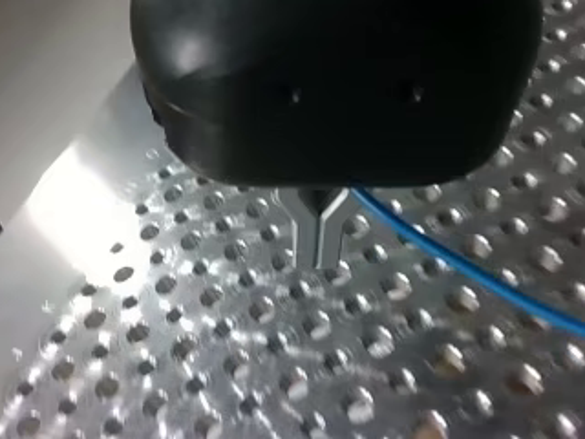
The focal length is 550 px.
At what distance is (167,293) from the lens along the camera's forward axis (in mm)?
200

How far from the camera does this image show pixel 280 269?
19.5 centimetres

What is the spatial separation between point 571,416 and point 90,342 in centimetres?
15.2

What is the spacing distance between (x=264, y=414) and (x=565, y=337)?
0.088 m

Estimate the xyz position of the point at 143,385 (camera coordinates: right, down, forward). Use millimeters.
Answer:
(-49, 54, 179)

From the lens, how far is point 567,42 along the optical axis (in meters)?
0.231

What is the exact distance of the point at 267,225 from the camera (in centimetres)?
20.9

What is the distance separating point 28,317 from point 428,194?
156mm

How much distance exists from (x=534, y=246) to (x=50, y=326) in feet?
0.560

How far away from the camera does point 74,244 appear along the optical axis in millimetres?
226

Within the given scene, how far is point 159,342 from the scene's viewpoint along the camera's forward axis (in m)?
0.188

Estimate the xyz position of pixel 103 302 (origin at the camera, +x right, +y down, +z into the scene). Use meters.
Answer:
(-0.071, 0.031, 0.204)

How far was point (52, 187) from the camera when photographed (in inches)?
9.97

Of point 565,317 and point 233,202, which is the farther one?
point 233,202

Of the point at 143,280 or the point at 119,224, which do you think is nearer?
the point at 143,280

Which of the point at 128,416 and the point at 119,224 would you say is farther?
the point at 119,224

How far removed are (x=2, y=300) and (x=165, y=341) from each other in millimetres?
77

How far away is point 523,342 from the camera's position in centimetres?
15.9

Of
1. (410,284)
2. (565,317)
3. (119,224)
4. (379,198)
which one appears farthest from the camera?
(119,224)

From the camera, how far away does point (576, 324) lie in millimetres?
158

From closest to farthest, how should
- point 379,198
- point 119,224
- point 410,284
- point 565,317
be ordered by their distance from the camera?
point 565,317 → point 410,284 → point 379,198 → point 119,224

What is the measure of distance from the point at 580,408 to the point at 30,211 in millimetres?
223

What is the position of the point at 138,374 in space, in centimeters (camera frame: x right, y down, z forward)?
(-5.1, 5.1, 18.2)
